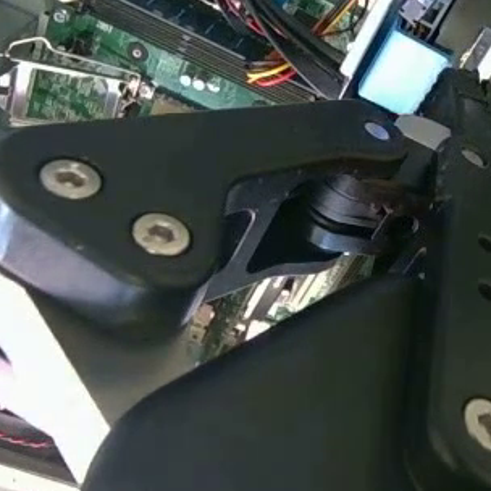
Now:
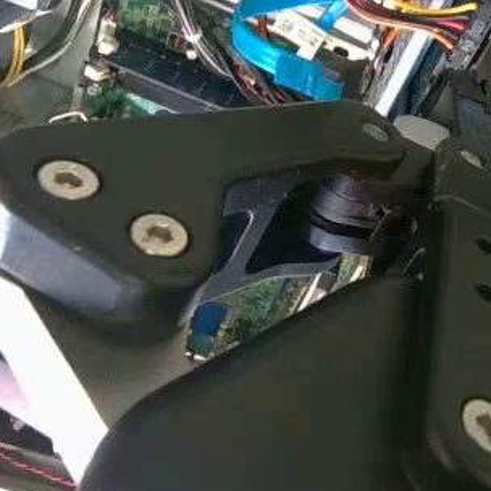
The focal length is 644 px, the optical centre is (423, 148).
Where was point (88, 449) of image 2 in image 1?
on the gripper
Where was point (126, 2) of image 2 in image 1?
out of view
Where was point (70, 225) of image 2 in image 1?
on the gripper
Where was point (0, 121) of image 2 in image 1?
out of view
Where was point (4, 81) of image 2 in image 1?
out of view
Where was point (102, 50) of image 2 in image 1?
out of view
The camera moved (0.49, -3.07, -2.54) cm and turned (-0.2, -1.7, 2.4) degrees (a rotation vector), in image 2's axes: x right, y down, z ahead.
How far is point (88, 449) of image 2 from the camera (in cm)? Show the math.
Same point in image 1: it moves with the camera, so can't triangulate
Depth by eye ≈ 6.1 cm
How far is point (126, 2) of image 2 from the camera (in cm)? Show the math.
Same point in image 1: out of view, so can't triangulate
Depth by eye ≈ 35.2 cm
